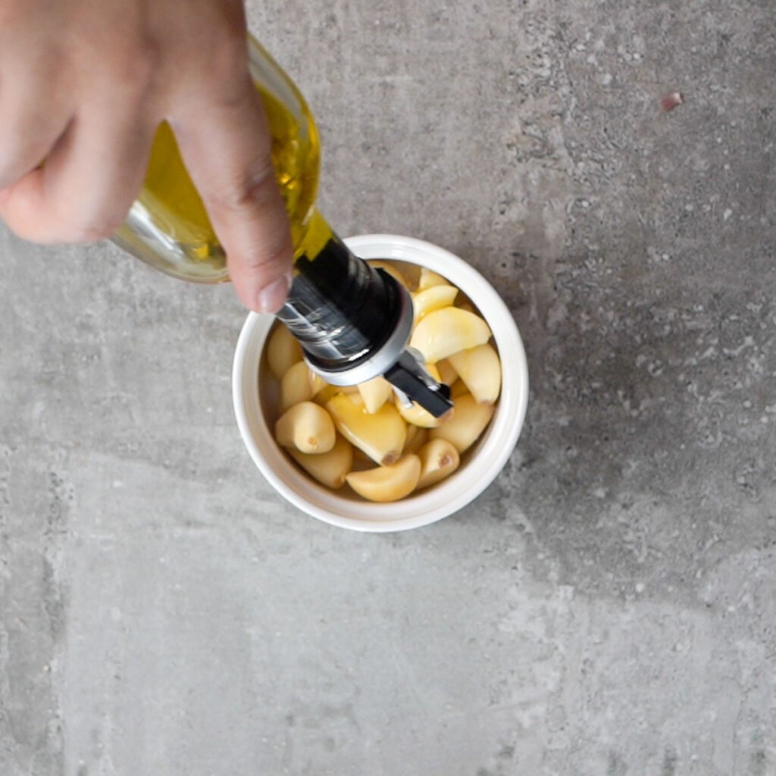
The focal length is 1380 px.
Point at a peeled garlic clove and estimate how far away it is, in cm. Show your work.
Pixel: (449, 333)
Endpoints: (410, 342), (486, 324)
Size in the image = √((486 − 410)² + (342 − 324)²) = 78 px
Physical size ≈ 2.4 cm
Distance = focal length × physical size / size in the image = 1380 × 2.4 / 78 = 42.5 cm
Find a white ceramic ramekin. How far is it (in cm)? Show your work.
Pixel: (437, 495)
Endpoints: (262, 472), (518, 336)
Size in the image = √((518 − 262)² + (472 − 336)²) = 290 px
Physical size ≈ 8.9 cm
Distance = focal length × physical size / size in the image = 1380 × 8.9 / 290 = 42.4 cm
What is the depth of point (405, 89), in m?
0.471
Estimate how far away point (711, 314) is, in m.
0.467
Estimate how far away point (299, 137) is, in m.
0.308
